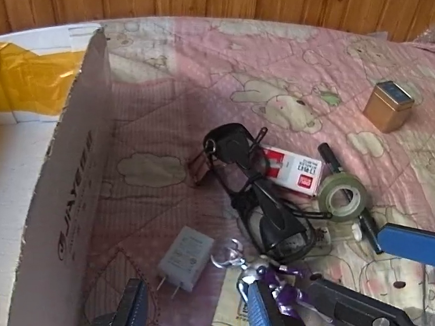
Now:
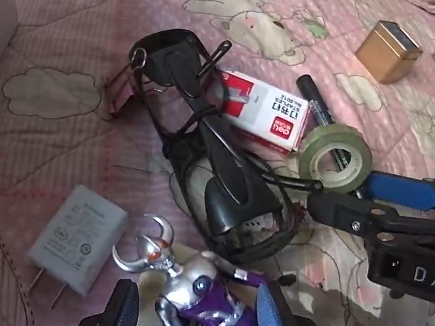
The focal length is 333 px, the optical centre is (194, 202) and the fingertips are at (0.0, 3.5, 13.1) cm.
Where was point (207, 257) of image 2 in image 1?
[263, 258]
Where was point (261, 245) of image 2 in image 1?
[295, 254]
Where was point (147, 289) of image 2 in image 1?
[230, 276]
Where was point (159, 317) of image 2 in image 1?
[239, 292]
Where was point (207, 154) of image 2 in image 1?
[259, 203]
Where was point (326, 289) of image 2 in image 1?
[344, 282]
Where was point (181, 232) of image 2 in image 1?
[247, 248]
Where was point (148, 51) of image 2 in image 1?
[215, 140]
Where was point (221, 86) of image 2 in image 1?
[264, 159]
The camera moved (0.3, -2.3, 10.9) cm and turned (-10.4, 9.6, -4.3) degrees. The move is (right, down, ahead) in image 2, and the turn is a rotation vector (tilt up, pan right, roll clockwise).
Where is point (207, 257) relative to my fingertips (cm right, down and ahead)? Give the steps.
Match in image 1: (263, 258)
Lens distortion: small
With the camera's turn undone = (263, 258) rotated by (10.4, -9.6, 4.3) degrees = (204, 199)
Parallax in y = 199 - 257 = -58 px
Pixels from centre = 199 - 202 = -3 px
Depth = (focal length · move down - pixels from centre · move ahead) / parallax = (333 · (-2.3) - (-3) · 10.9) / (-58) = (-765.9 - (-32.7)) / (-58) = -733.2 / (-58) = 12.6 cm
Right of the camera = (x - centre x) · depth / focal length = (207 - 194) · 12.6 / 333 = 0.5 cm
Down from the camera = (y - centre y) · depth / focal length = (257 - 202) · 12.6 / 333 = 2.1 cm
Offset = (right, down, depth) - fingertips = (0.5, 2.1, 12.6) - (0.0, 3.5, 13.1) = (0.5, -1.4, -0.5) cm
Would the fingertips close on that exact spot? maybe
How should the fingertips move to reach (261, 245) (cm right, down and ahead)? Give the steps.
Match in image 1: (295, 254)
Lens distortion: small
With the camera's turn undone = (295, 254) rotated by (10.4, -9.6, 4.3) degrees = (234, 197)
Parallax in y = 197 - 245 = -48 px
Pixels from centre = 197 - 202 = -5 px
Depth = (focal length · move down - pixels from centre · move ahead) / parallax = (333 · (-2.3) - (-5) · 10.9) / (-48) = (-765.9 - (-54.5)) / (-48) = -711.4 / (-48) = 14.8 cm
Right of the camera = (x - centre x) · depth / focal length = (261 - 194) · 14.8 / 333 = 3.0 cm
Down from the camera = (y - centre y) · depth / focal length = (245 - 202) · 14.8 / 333 = 1.9 cm
Offset = (right, down, depth) - fingertips = (3.0, 1.9, 14.8) - (0.0, 3.5, 13.1) = (3.0, -1.6, 1.7) cm
Would the fingertips close on that exact spot? no
